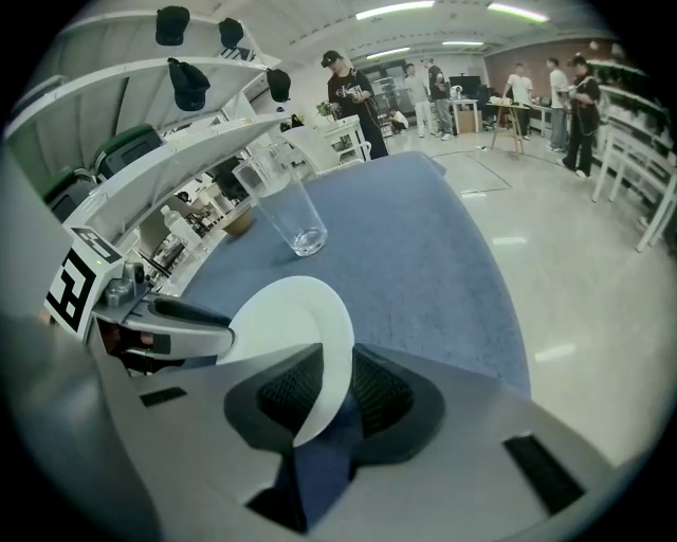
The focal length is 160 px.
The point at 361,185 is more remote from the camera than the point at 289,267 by 8 cm.
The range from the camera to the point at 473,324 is 9 cm.
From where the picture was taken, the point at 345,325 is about 12 cm away.
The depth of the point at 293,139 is 78 cm.
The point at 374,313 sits 12 cm from the camera.
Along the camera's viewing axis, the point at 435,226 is 15 cm out.
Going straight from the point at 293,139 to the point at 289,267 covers 99 cm.
